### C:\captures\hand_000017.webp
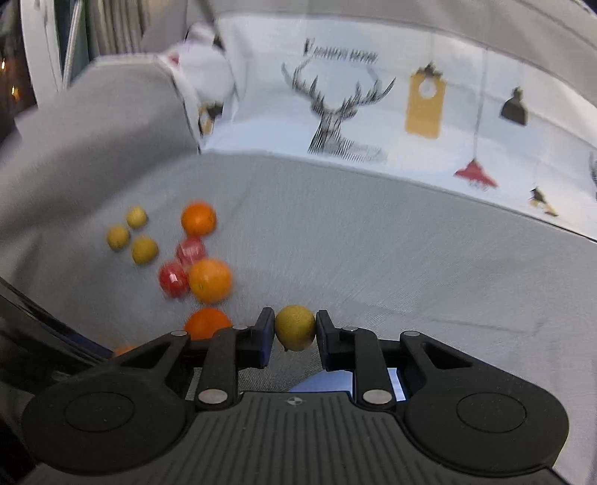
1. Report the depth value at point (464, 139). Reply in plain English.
15.4in, roughly.
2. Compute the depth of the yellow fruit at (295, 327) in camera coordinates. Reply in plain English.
That's 4.8in.
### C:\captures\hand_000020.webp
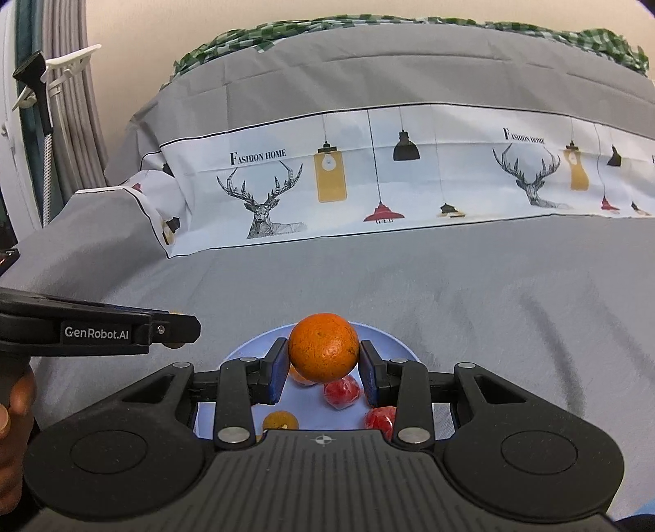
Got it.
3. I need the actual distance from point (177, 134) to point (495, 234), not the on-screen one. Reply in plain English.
roughly 28.8in
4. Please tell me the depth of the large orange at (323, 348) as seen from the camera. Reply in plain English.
The depth is 5.1in.
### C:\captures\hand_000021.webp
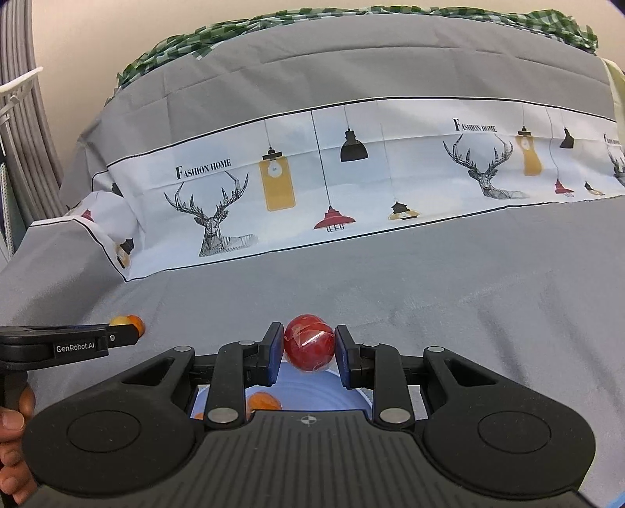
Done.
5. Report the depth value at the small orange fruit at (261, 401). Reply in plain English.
9.4in.
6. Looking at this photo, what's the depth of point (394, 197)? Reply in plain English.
Its depth is about 23.2in.
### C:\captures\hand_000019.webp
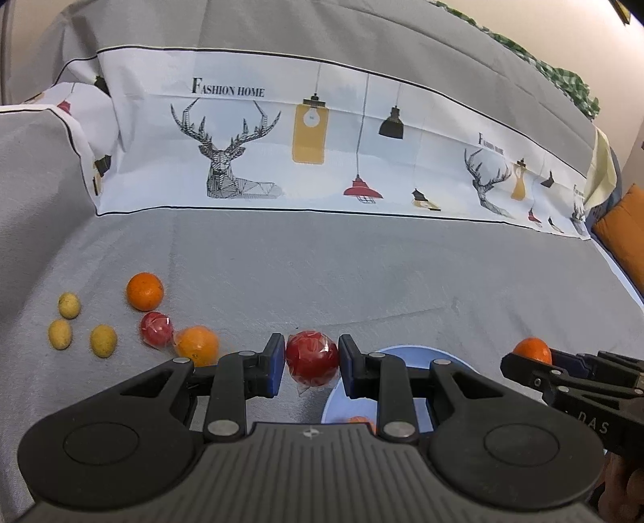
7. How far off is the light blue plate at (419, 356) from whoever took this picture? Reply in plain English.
11.3in from the camera.
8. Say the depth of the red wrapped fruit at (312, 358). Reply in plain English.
Somewhere near 5.4in.
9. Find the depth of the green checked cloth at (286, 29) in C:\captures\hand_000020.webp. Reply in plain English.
Approximately 23.4in.
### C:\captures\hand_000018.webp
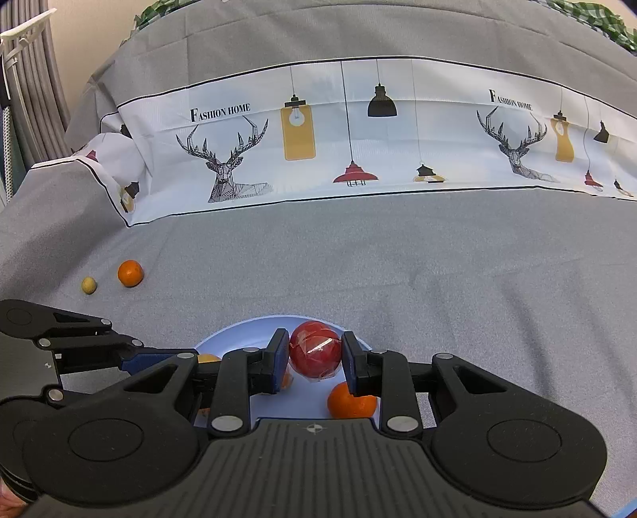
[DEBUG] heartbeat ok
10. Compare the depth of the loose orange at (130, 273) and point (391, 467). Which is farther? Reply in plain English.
The loose orange at (130, 273) sits farther back.
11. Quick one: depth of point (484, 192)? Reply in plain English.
Maybe 18.3in.
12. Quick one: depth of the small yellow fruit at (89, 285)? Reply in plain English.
14.4in.
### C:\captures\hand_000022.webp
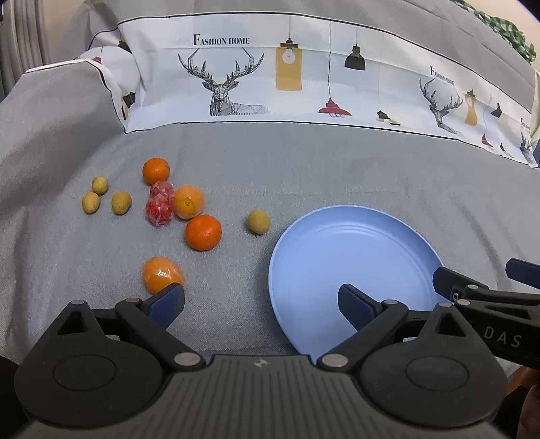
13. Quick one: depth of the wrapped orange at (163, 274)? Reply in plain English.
Looks like 8.3in.
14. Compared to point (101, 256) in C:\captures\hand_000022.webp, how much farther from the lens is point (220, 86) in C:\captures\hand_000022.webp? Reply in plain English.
Approximately 10.3in.
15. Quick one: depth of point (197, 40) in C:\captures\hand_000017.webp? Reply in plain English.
About 16.5in.
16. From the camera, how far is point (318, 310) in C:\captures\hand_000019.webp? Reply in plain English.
Close to 13.0in.
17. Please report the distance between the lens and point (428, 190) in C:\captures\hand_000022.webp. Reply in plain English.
It's 14.2in away.
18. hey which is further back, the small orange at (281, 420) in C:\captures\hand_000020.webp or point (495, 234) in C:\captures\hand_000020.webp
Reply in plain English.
Point (495, 234) in C:\captures\hand_000020.webp is the more distant one.
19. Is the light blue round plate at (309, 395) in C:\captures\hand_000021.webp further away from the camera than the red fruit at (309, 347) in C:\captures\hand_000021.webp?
yep
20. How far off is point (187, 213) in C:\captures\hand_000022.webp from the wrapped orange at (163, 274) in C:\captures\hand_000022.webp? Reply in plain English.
Estimated: 3.5in.
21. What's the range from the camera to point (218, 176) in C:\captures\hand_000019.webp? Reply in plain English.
18.7in from the camera.
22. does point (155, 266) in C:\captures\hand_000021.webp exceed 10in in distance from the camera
yep
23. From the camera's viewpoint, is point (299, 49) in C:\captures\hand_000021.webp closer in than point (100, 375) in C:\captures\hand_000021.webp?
nope
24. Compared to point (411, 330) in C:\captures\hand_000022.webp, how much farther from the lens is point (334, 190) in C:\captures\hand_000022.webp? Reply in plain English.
It's 10.4in deeper.
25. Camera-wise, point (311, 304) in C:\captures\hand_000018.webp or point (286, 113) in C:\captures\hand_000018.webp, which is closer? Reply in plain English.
point (311, 304) in C:\captures\hand_000018.webp
